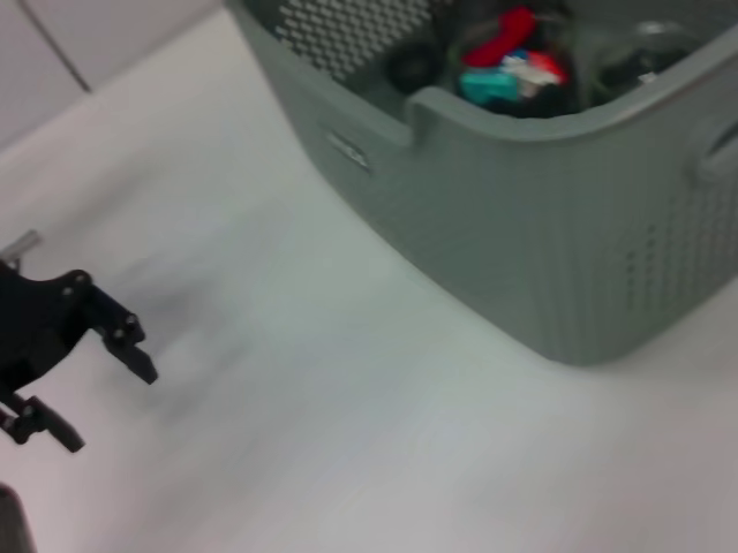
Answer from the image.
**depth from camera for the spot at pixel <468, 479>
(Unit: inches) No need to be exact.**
15in

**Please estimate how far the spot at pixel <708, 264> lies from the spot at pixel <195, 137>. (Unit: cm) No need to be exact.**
49cm

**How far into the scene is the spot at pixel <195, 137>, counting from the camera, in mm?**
681mm

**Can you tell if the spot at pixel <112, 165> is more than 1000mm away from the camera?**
no

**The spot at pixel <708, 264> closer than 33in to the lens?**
yes

